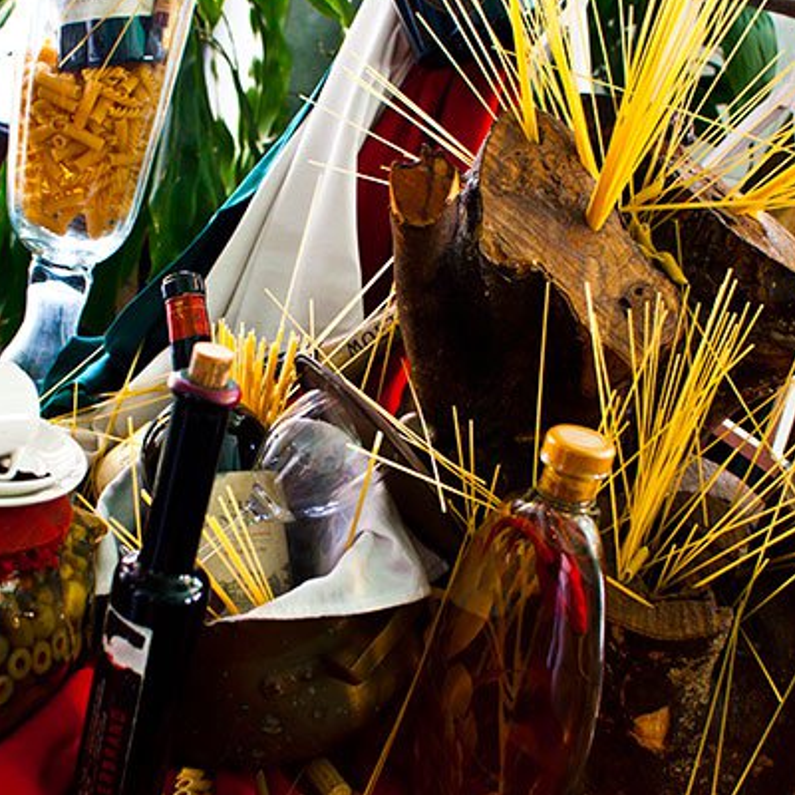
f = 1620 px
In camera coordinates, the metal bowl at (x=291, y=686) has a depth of 96.5 centimetres.
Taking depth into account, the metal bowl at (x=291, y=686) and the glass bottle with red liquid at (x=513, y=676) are 13.2 centimetres apart.
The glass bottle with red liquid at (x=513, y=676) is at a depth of 94.0 centimetres.
